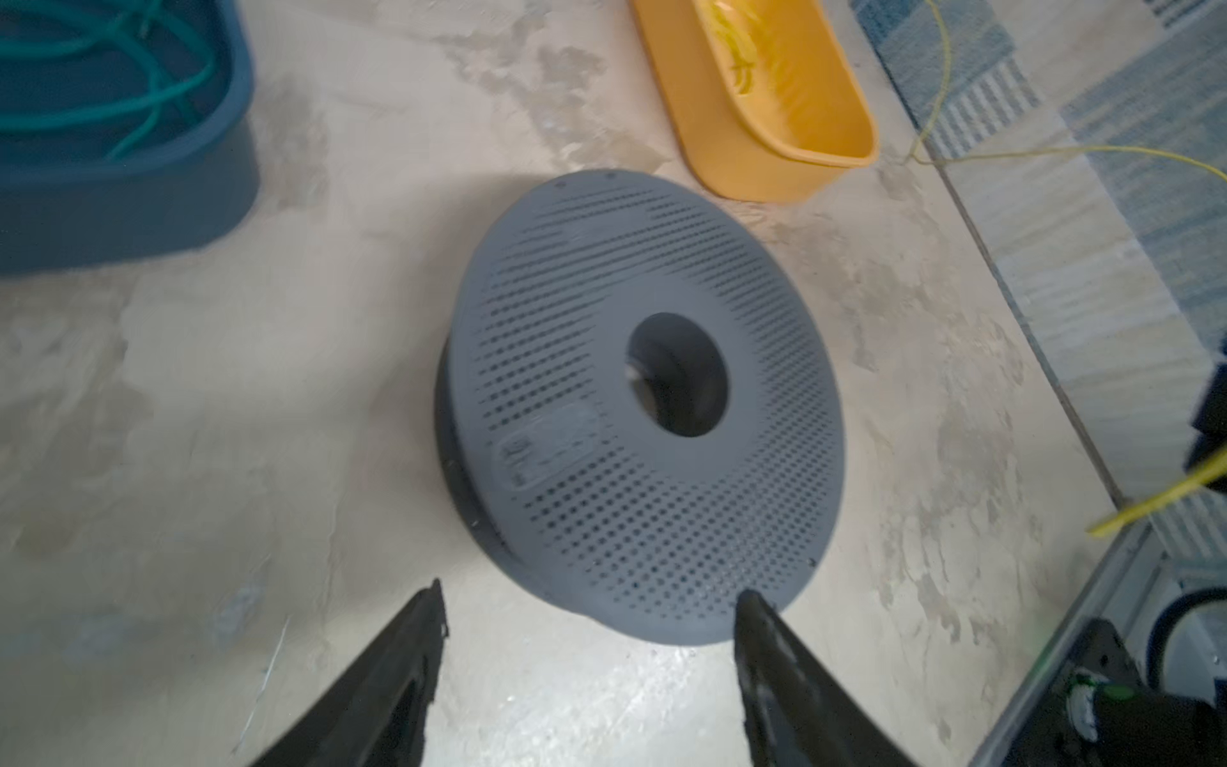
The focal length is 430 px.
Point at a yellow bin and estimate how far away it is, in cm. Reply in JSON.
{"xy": [802, 102], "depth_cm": 39.6}
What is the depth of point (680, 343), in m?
0.22
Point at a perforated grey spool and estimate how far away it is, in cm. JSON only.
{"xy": [636, 512], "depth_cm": 16.2}
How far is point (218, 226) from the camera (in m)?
0.18
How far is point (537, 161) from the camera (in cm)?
28.2
